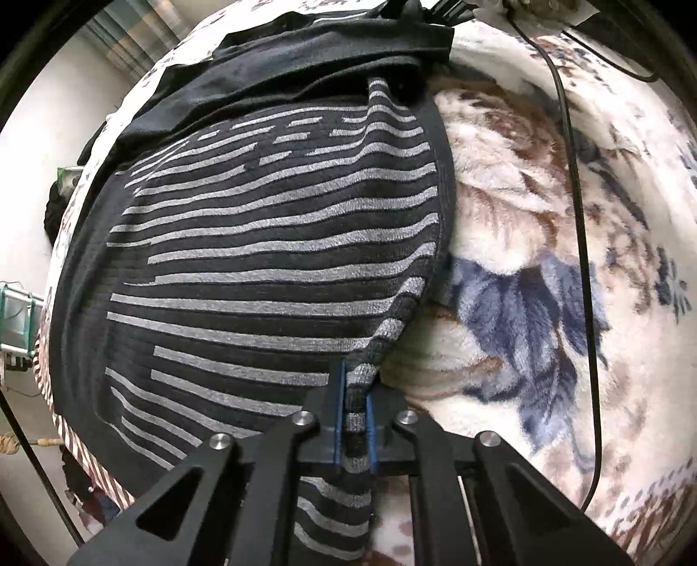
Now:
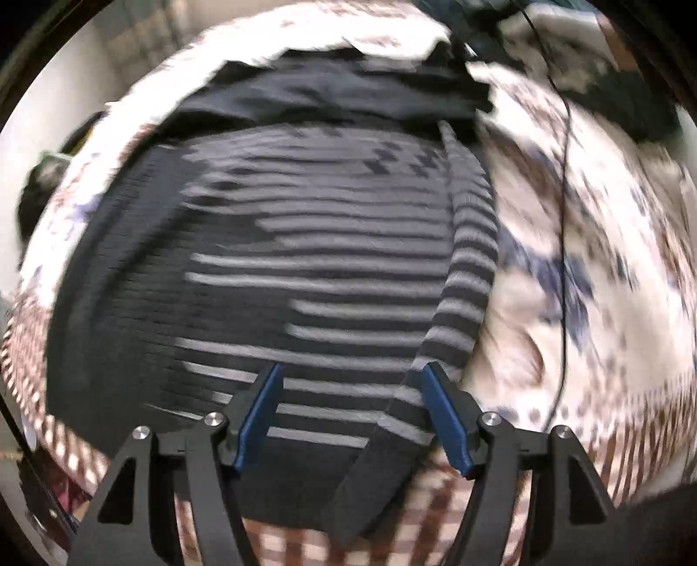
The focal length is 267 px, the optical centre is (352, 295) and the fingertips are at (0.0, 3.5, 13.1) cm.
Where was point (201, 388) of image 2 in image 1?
[117, 408]
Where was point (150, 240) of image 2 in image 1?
[89, 279]
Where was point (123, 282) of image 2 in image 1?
[81, 314]
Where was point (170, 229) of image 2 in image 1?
[100, 267]
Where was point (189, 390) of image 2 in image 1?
[113, 409]
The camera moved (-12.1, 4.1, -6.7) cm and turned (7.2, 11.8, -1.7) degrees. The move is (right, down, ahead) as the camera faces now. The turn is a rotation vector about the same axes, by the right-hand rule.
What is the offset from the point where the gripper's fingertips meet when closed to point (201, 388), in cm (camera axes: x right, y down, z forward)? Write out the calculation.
Same point in image 1: (117, 408)
Lens distortion: too large to triangulate
Estimated depth ≈ 15.2 cm
Right of the camera ≈ -10.2 cm
Down from the camera ≈ 6.3 cm
Offset = (right, down, depth) − fingertips = (-10.2, 6.3, 15.2) − (0.0, 3.5, 13.1) = (-10.2, 2.8, 2.1) cm
Between the fingers? no
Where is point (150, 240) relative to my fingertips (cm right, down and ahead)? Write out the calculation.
Same point in image 1: (89, 279)
Lens distortion: too large to triangulate
Estimated depth ≈ 18.8 cm
Right of the camera ≈ -18.3 cm
Down from the camera ≈ -5.0 cm
Offset = (right, down, depth) − fingertips = (-18.3, -5.0, 18.8) − (0.0, 3.5, 13.1) = (-18.3, -8.5, 5.7) cm
Between the fingers? no
